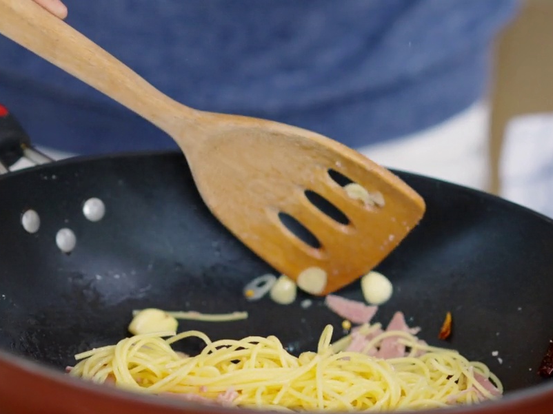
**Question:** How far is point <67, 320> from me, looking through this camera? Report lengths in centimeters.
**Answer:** 68.8

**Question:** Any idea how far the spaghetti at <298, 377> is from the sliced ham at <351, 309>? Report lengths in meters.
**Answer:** 0.094

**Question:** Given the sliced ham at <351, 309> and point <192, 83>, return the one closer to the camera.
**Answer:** sliced ham at <351, 309>

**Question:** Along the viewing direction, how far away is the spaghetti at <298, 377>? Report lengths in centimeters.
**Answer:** 62.8

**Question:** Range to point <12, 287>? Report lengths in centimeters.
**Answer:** 67.1

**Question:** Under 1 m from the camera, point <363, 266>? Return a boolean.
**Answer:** True

